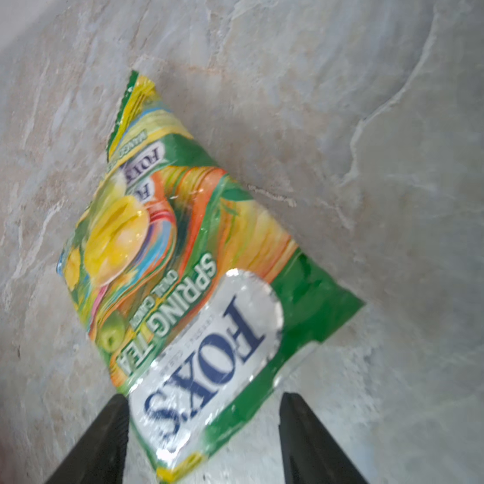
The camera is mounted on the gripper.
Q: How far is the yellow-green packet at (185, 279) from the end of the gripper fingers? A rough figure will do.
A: 2 inches
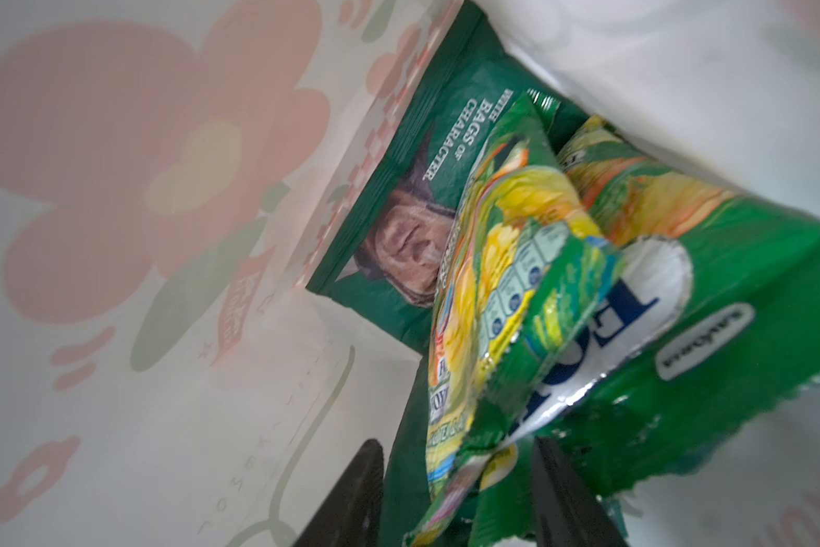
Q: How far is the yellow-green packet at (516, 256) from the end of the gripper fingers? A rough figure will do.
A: 2 inches
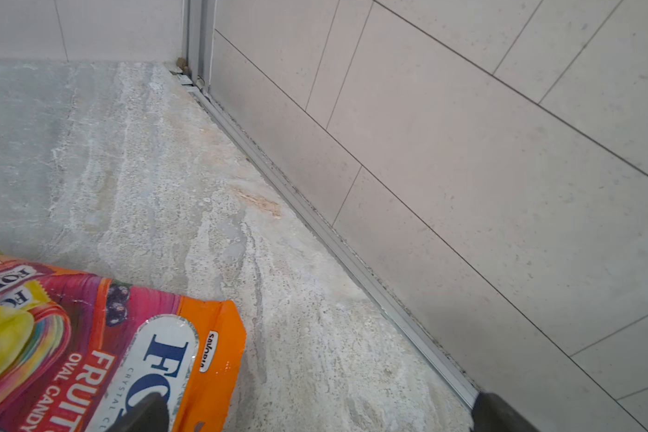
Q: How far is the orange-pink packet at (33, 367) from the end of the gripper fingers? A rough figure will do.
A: 6 inches
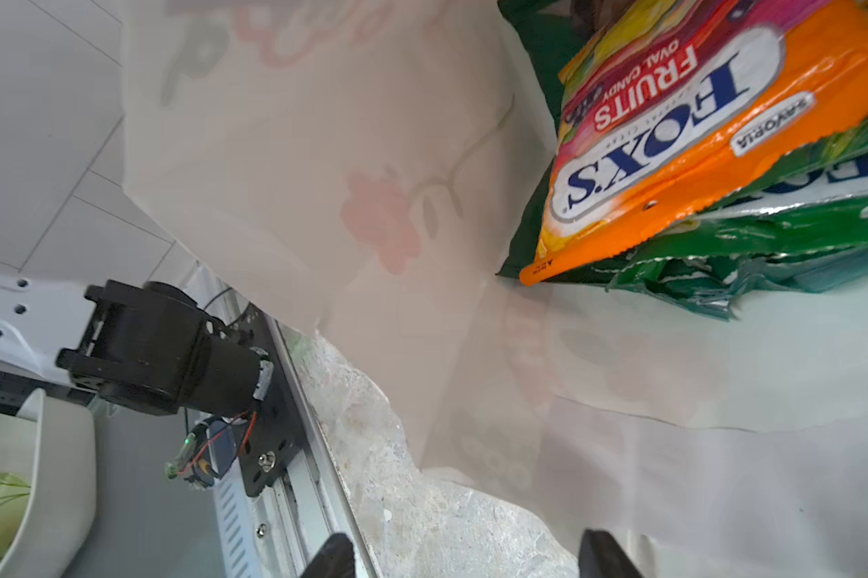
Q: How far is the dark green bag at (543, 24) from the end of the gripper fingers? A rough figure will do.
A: 11 inches
